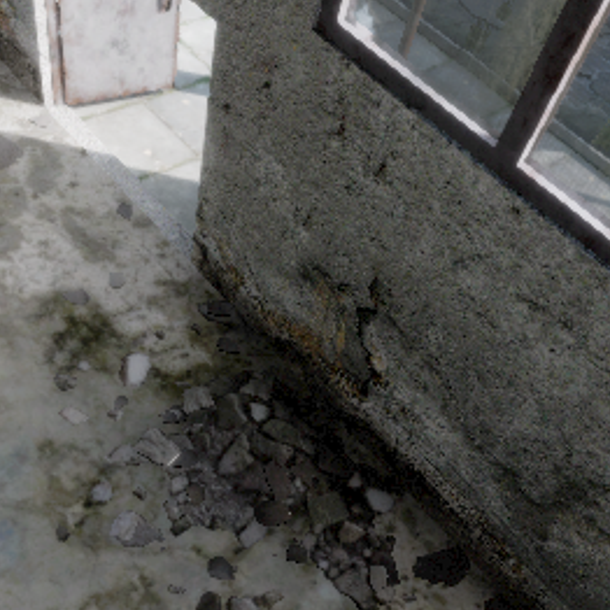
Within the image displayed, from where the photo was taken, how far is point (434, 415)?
191 inches

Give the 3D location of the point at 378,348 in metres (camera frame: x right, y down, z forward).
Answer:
(0.49, 0.31, 5.02)

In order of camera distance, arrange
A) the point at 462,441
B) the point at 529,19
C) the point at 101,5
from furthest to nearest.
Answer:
the point at 529,19, the point at 101,5, the point at 462,441

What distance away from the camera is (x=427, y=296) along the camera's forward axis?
14.6 feet

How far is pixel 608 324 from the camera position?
141 inches

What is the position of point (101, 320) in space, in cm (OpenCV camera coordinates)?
(-163, 15, 596)

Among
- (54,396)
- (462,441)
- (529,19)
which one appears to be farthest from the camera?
(529,19)

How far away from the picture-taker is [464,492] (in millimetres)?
4947

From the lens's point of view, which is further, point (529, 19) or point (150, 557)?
point (529, 19)

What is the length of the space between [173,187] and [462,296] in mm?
3867

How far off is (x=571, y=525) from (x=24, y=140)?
5.80 metres

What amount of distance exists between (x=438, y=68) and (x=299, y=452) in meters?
6.14

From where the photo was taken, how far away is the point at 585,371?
379cm

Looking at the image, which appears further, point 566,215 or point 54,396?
point 54,396

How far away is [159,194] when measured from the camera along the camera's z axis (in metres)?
7.18

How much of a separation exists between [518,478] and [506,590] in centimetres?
108

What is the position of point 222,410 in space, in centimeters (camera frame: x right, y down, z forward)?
(-61, 80, 543)

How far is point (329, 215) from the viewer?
4854mm

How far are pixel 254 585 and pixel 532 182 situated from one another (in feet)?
9.98

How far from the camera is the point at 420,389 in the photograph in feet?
16.0

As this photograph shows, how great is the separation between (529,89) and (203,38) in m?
6.31

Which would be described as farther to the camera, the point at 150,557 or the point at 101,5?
the point at 101,5

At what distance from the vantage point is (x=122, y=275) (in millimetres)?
6266
